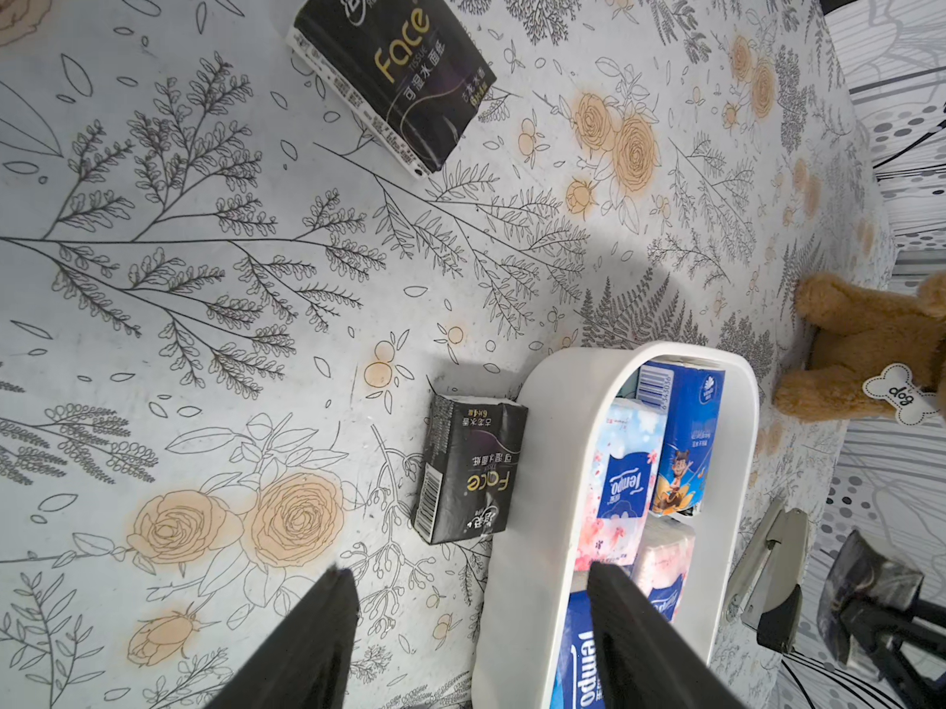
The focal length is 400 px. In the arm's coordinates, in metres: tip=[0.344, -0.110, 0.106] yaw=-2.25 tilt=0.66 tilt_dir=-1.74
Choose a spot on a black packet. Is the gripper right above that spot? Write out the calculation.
Black packet: pixel (393, 52)
Where the gripper would land: (340, 449)
Error right in the image ≈ 0.019 m
Error up in the image ≈ 0.141 m
Image right, in the arm's axes = (cos(yaw), sin(yaw)) = (cos(-2.25), sin(-2.25)) = (-0.628, -0.778)
Image up, in the arm's axes = (-sin(yaw), cos(yaw)) = (0.778, -0.628)
Move = error right × image right + error up × image up = 0.019 × (-0.628, -0.778) + 0.141 × (0.778, -0.628) = (0.098, -0.103) m
New position = tip + move = (0.344, -0.110) + (0.098, -0.103) = (0.442, -0.213) m
Distance to move = √(0.098² + (-0.103)²) = 0.142 m
Lined up (within 0.02 m)? 0.142 ≥ 0.02, so no
